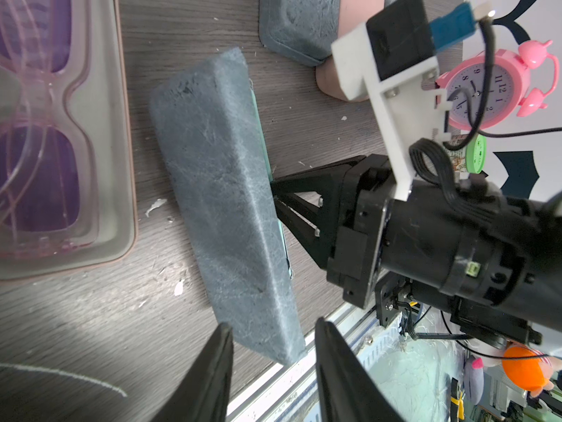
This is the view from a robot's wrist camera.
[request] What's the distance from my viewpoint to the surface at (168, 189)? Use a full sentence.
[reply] Seen from the camera, the surface at (168, 189) lies at a depth of 16.0 centimetres.
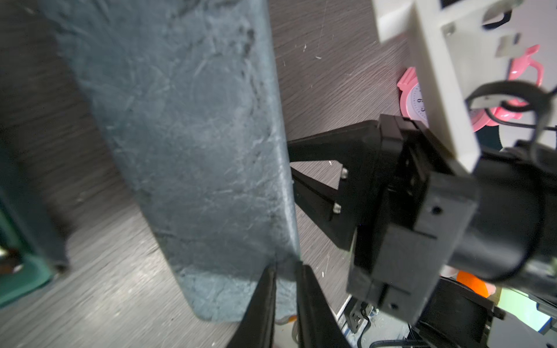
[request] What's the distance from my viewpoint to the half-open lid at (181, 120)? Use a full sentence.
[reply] Seen from the camera, the half-open lid at (181, 120) lies at a depth of 6.1 centimetres.
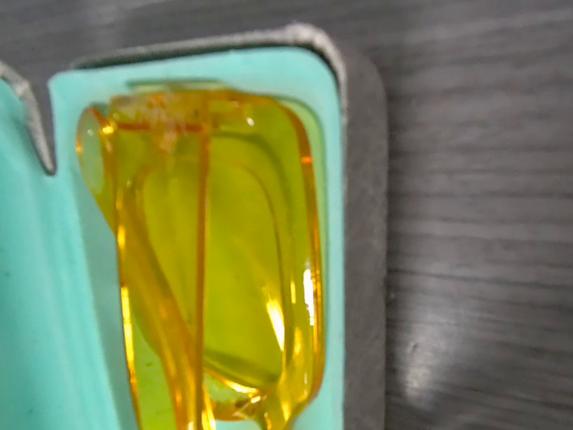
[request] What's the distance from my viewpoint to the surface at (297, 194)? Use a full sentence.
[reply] Seen from the camera, the surface at (297, 194) lies at a depth of 8.3 centimetres.
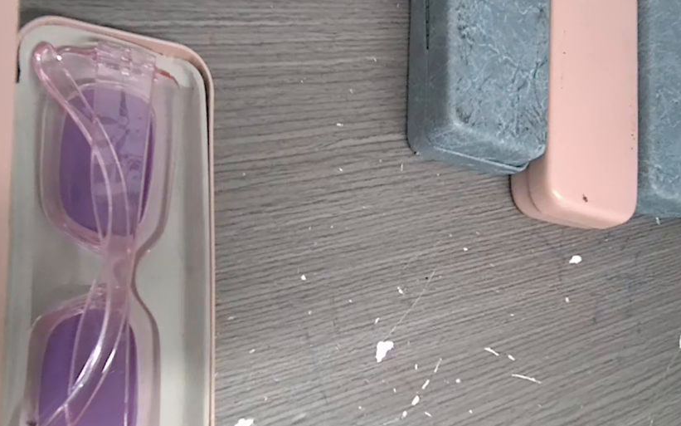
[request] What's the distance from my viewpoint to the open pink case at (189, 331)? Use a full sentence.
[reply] Seen from the camera, the open pink case at (189, 331) lies at a depth of 20.8 centimetres.
